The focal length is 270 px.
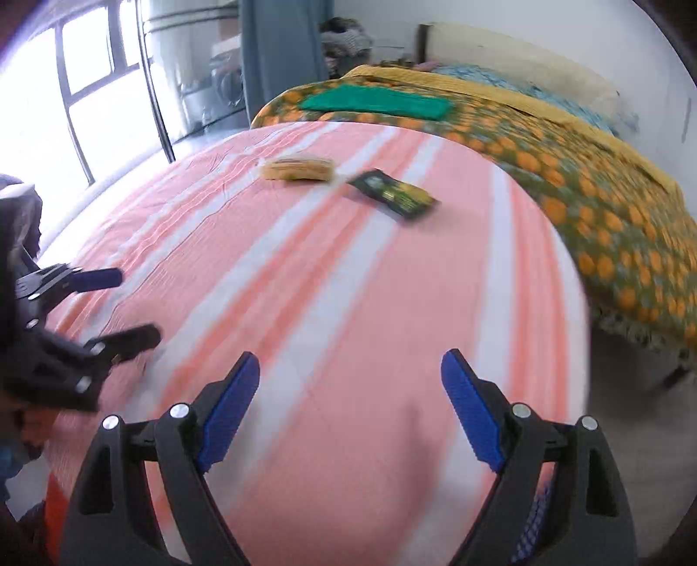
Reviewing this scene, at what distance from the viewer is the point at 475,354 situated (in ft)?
0.510

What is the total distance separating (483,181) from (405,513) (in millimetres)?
360

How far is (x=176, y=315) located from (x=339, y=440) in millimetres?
153

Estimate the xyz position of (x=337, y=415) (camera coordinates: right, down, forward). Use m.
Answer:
(-0.006, 0.070, 0.136)

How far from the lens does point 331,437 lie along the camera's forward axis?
12.7 centimetres

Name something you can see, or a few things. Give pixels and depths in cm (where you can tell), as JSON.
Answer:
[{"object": "green wrapper", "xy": [394, 197], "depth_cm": 24.3}, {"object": "floor", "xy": [627, 392]}, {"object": "window", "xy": [73, 96]}, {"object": "yellow wrapper", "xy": [299, 169], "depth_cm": 27.9}]

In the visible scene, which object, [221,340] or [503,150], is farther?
[503,150]

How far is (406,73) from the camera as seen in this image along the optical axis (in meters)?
0.847

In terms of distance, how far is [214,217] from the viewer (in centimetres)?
26.3

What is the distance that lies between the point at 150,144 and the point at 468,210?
3392 millimetres

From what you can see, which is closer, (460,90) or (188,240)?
(188,240)

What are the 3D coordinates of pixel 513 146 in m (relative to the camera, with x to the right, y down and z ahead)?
(0.317, -0.273, 0.389)

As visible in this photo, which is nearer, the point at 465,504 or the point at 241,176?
the point at 465,504

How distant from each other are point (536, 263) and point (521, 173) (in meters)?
0.282

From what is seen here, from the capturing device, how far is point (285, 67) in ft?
4.262

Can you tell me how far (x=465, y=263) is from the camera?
20.7 cm

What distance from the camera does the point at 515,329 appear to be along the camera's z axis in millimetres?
164

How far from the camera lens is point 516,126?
51.0 centimetres
